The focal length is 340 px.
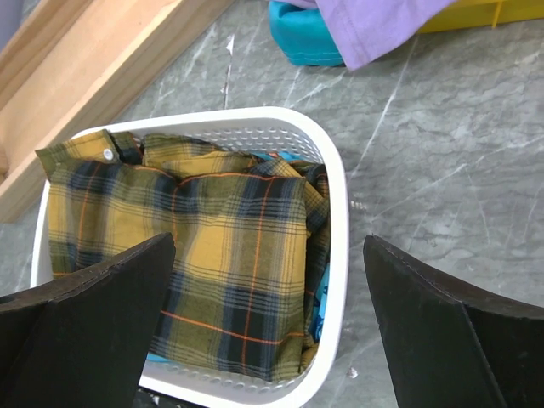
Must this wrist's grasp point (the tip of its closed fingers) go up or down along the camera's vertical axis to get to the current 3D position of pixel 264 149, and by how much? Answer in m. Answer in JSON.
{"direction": "up", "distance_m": 0.069}

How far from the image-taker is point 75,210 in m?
0.33

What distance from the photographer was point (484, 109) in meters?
0.28

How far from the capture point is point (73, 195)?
33.2 cm

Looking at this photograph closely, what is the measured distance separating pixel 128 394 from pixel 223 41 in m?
0.41

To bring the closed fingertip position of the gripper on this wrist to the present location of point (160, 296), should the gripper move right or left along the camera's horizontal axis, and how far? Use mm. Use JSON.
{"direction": "left", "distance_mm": 43}

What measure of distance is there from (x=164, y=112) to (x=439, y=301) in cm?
43.3

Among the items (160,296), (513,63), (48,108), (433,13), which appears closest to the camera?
(160,296)

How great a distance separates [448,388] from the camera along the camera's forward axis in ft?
0.25

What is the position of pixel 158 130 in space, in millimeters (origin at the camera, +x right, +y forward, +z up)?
(-119, 329, 71)

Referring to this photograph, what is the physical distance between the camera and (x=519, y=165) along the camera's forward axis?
0.875ft

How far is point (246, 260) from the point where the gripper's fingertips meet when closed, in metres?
0.13

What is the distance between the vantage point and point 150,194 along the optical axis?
1.048 feet

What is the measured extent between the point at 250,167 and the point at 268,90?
113 mm

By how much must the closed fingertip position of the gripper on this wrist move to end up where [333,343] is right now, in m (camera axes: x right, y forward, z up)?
(0.043, 0.077, -0.078)

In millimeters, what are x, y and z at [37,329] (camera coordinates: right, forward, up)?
(-50, 68, -26)

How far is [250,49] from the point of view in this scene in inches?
15.59

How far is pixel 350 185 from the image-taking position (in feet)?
1.06

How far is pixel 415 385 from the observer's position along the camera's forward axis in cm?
9.4

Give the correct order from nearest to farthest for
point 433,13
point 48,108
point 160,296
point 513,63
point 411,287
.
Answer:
point 411,287, point 160,296, point 433,13, point 513,63, point 48,108

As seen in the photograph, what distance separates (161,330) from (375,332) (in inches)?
7.54

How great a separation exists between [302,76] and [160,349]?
0.31 meters

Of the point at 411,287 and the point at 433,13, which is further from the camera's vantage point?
the point at 433,13

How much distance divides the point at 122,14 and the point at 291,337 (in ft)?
1.71

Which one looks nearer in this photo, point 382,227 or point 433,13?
point 433,13

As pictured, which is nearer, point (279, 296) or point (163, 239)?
point (163, 239)

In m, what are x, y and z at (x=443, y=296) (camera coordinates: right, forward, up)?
(0.040, 0.081, -0.023)
